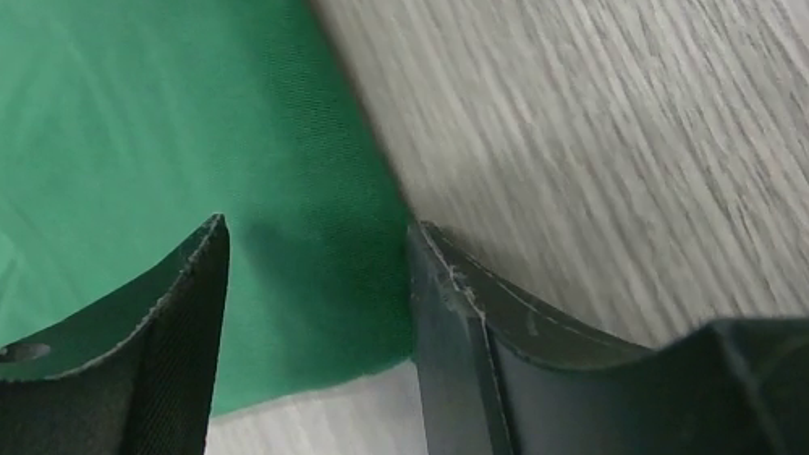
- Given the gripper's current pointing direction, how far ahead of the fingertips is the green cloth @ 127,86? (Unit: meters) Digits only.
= 0.073
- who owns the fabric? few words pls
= can't tell from the photo
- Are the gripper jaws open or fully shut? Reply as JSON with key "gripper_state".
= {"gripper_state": "open"}
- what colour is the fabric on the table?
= green
